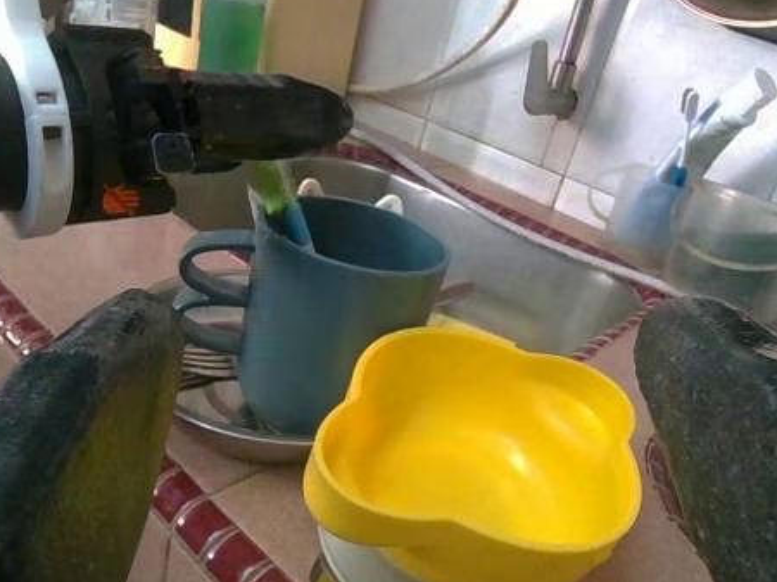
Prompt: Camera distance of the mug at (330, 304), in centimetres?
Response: Around 27.1 centimetres

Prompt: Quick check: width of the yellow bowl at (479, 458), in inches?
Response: Around 4.0 inches

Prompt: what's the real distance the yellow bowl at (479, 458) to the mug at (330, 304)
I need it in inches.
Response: Around 3.5 inches

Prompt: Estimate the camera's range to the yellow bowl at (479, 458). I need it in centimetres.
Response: Around 28.3 centimetres

